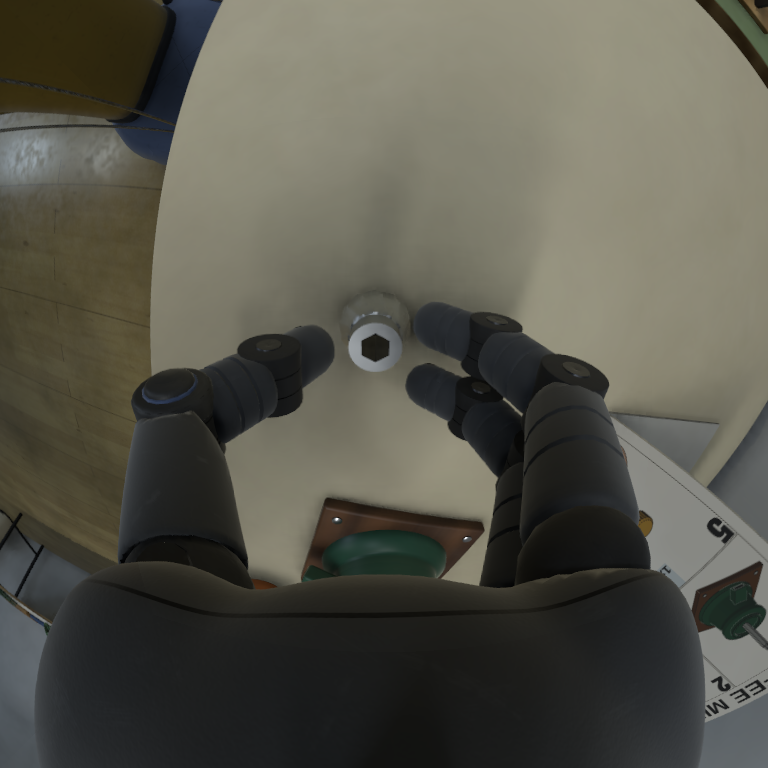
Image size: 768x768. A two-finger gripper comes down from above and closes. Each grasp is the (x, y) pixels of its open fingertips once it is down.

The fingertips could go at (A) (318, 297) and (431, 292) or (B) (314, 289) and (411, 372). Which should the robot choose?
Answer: B

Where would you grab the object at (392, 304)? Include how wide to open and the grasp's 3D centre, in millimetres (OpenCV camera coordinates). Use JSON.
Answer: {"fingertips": [[320, 323], [429, 322]], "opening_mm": 57, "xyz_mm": [-5, -32, 173]}

